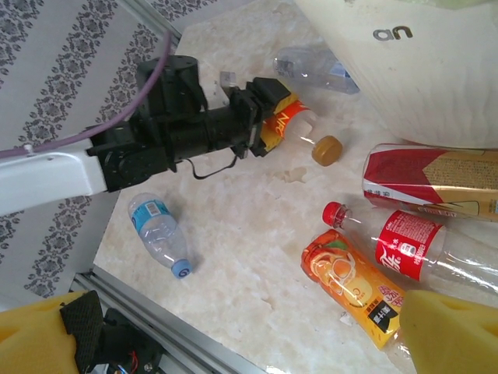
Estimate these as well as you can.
Input: Fill the blank with left or right so the sentence is incorrect for the camera view: 'The gripper is not to the ___ of the brown cap at pixel (327, 151).'
Output: Left
Input: Swiping the brown cap at pixel (327, 151) away from the gripper: left or right, from the camera's view?
Output: Right
